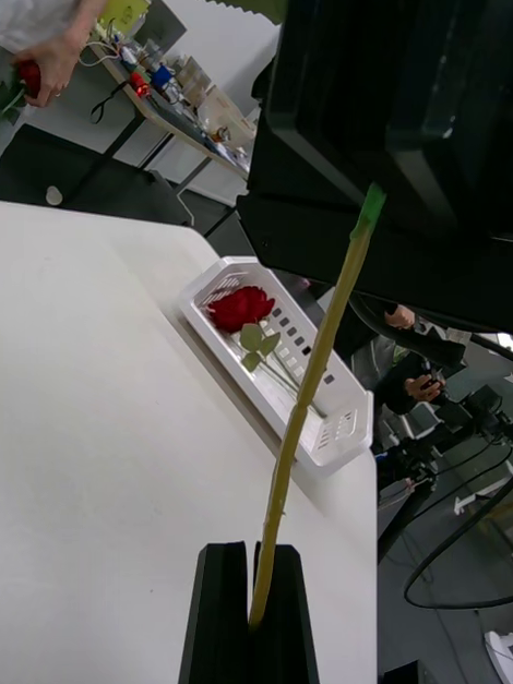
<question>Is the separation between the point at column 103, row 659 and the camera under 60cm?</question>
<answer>Yes.</answer>
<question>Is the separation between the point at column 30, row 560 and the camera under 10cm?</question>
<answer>No.</answer>
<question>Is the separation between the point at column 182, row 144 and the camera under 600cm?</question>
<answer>Yes.</answer>
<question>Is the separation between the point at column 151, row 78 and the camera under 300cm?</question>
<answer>Yes.</answer>
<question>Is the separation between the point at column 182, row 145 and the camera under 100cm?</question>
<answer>No.</answer>
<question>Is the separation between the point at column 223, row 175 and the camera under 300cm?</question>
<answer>No.</answer>
